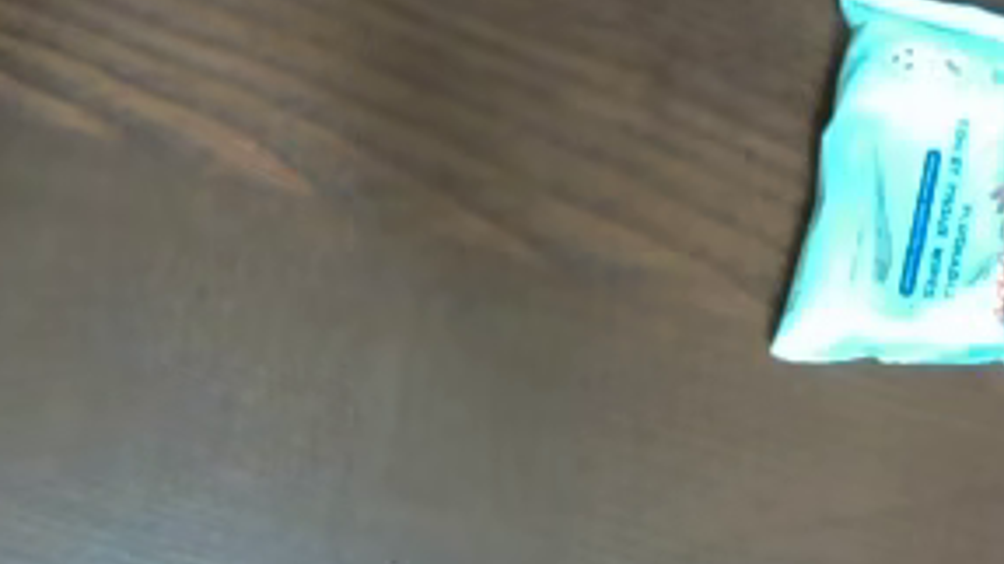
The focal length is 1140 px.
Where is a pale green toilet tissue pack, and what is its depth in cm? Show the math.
Pixel: (963, 75)
Endpoints: (902, 361), (970, 10)
Size in the image = sqrt((970 - 902)**2 + (361 - 10)**2) = 358 px
Real size ~ 11.9 cm
Depth = focal length * real size / size in the image = 1140 * 11.9 / 358 = 37.9 cm
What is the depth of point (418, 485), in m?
0.351
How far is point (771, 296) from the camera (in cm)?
38.1
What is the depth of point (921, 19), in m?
0.375
